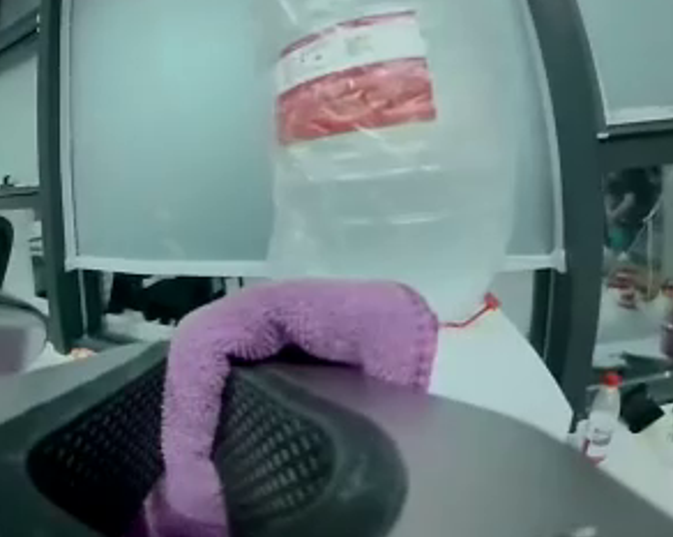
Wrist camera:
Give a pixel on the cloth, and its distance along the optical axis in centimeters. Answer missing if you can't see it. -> 192,422, 9.2 cm
